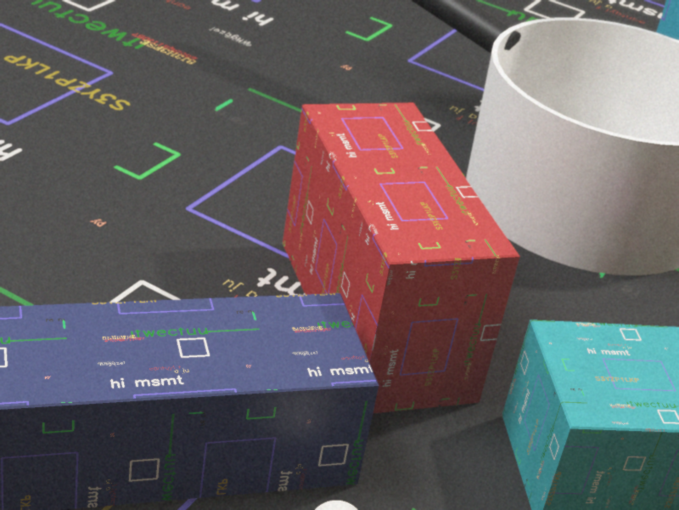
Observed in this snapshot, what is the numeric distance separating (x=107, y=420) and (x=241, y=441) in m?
0.062

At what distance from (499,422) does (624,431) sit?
0.324 ft

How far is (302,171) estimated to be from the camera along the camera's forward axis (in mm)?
690

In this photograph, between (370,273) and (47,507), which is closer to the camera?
(47,507)

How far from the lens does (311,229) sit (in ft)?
2.233

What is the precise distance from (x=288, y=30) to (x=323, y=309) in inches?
17.78

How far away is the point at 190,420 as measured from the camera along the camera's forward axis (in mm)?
530

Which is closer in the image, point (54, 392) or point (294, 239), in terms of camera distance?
point (54, 392)

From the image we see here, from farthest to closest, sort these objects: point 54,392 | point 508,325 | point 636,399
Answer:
point 508,325
point 636,399
point 54,392

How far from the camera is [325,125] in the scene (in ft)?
2.188

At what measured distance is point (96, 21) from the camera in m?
0.948

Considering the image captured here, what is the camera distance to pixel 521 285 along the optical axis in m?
0.738

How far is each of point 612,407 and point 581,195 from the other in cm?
20.8

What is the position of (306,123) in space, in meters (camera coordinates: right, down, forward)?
(-0.018, -0.072, 0.677)

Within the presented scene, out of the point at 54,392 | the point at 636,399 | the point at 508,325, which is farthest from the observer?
the point at 508,325

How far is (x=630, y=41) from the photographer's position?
2.782 feet

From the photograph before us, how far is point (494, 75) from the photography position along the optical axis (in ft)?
2.505

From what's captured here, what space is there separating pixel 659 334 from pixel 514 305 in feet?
0.415

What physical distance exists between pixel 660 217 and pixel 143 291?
0.310m

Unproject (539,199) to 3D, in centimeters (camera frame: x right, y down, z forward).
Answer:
(12.2, -3.4, 75.0)

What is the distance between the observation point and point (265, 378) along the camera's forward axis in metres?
0.538

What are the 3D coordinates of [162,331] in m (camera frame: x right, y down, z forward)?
(-0.080, 0.035, 0.554)
